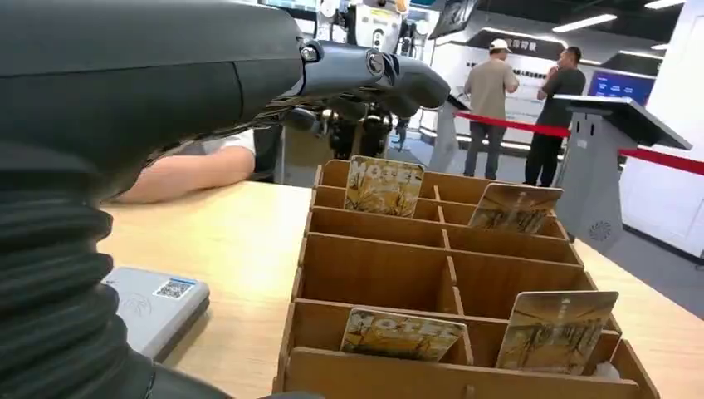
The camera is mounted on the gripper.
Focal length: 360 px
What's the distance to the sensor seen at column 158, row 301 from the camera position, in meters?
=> 0.217
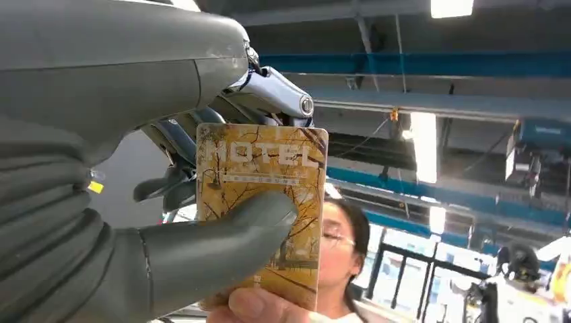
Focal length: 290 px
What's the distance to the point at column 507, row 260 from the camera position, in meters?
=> 1.541
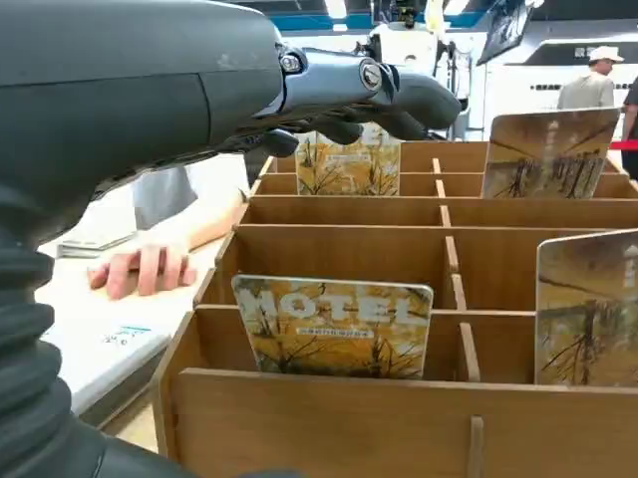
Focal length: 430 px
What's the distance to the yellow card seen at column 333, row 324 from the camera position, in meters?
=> 0.102
